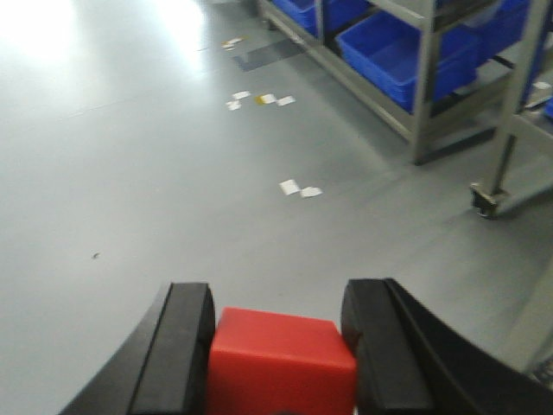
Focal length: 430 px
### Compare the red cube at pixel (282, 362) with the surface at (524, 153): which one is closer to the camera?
The red cube at pixel (282, 362).

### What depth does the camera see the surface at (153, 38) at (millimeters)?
2403 millimeters.

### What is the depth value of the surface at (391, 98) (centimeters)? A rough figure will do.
147 centimeters.

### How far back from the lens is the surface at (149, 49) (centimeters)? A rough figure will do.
232 centimeters.

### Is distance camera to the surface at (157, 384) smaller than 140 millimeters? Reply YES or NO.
YES.

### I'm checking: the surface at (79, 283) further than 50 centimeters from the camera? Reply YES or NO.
YES.

